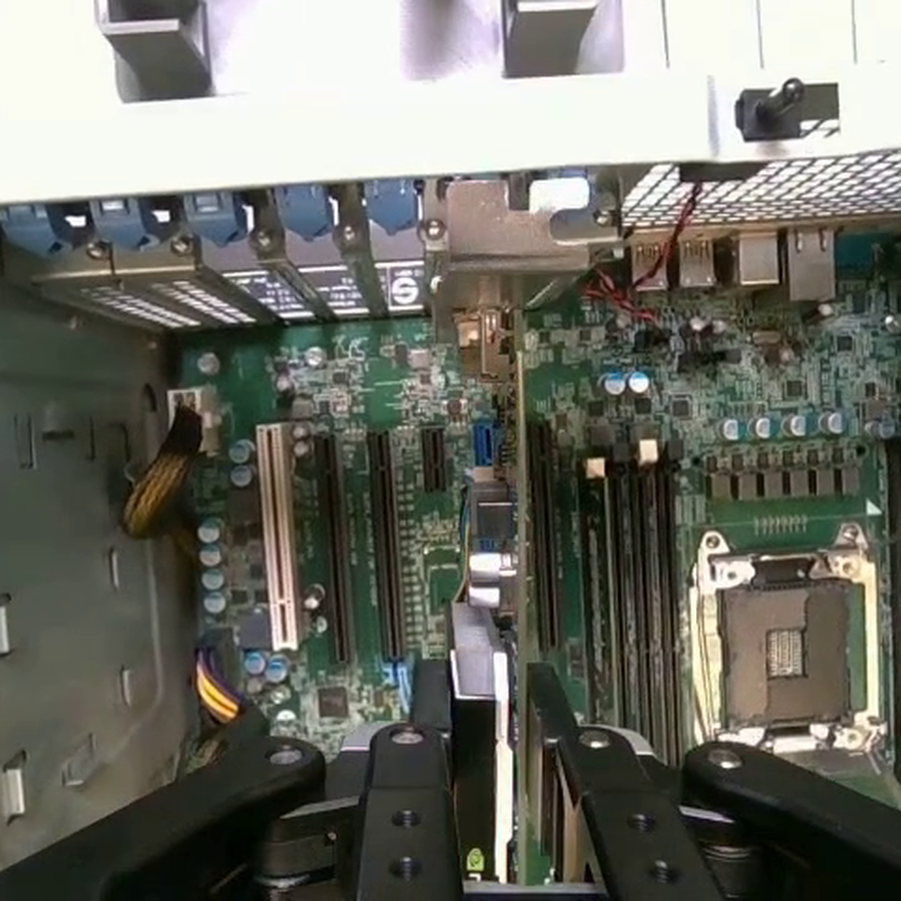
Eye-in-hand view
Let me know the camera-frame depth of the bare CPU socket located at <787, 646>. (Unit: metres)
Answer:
Roughly 0.294m from the viewpoint.
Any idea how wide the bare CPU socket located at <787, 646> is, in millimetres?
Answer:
I'd say 49mm.
